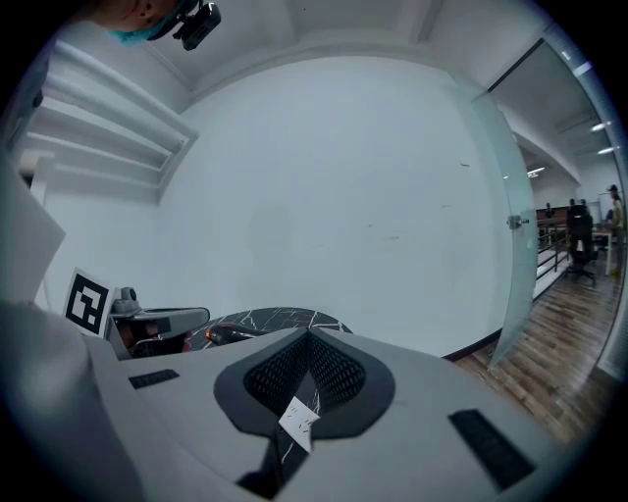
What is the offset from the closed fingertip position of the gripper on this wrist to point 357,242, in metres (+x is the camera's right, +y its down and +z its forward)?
(0.229, -0.108, 0.609)

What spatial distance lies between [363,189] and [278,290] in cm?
69.0

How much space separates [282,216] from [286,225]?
2.20 inches

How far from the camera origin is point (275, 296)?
776 mm

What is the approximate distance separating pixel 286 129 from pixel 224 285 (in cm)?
98.7

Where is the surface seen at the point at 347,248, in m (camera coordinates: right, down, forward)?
(0.173, -0.026, 0.722)

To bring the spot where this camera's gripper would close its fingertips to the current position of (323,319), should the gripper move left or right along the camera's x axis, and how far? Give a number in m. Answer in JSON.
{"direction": "right", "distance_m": 0.048}

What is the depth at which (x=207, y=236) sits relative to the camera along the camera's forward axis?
2.590 ft

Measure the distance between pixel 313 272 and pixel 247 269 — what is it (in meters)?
0.366

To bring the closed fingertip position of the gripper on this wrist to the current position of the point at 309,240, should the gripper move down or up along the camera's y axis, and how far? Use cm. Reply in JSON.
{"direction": "up", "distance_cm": 11.9}

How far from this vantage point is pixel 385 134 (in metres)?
0.645

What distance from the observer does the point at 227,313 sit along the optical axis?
0.814 metres

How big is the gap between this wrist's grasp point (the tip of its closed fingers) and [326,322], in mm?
479

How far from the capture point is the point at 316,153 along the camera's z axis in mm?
694

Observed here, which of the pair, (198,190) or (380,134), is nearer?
(380,134)

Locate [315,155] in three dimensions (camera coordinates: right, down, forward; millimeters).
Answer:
(13, -521, 696)

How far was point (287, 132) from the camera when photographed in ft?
2.283

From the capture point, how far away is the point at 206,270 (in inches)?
31.78

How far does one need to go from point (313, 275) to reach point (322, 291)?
0.099m

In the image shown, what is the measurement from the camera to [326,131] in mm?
677

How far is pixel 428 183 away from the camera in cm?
64.5

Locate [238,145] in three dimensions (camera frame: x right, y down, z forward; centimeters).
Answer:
(-45.1, -66.1, 72.7)

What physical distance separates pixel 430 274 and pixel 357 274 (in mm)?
423
